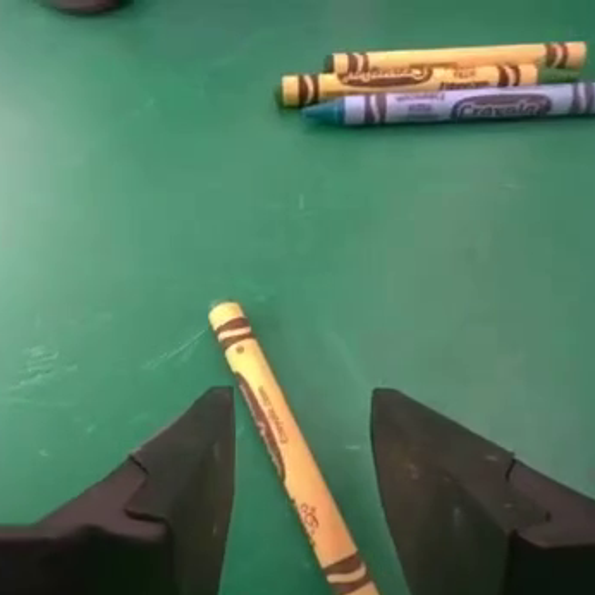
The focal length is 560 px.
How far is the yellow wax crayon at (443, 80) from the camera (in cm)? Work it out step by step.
Actual size ≈ 9.2 cm
Endpoints: (278, 91), (575, 72)
Size in the image = sqrt((575 - 278)^2 + (91 - 72)^2) = 298 px
Depth = focal length * actual size / size in the image = 560 * 9.2 / 298 = 17.3 cm
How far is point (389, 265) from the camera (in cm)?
15.1
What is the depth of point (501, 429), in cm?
13.1
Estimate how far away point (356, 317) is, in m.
0.146
